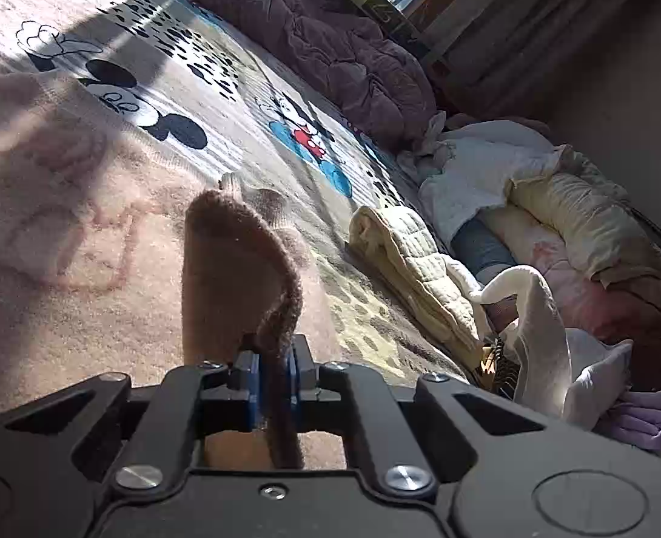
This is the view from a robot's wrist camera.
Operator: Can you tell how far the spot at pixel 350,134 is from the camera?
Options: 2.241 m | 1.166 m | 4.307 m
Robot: 1.166 m
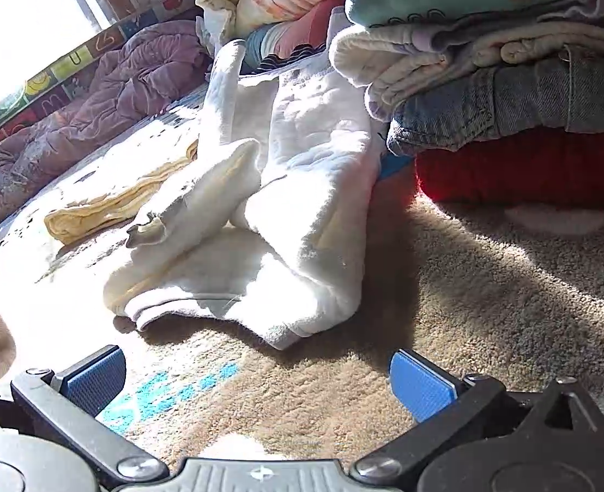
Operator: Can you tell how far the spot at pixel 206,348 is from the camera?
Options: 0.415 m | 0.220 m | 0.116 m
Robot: 0.220 m
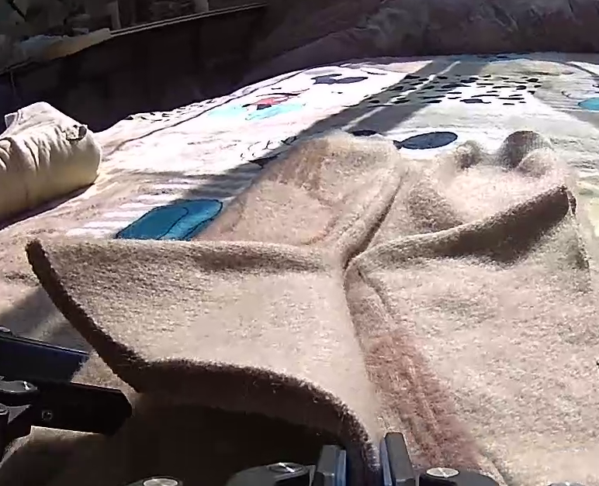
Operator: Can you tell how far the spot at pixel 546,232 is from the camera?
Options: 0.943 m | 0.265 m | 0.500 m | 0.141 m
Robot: 0.265 m
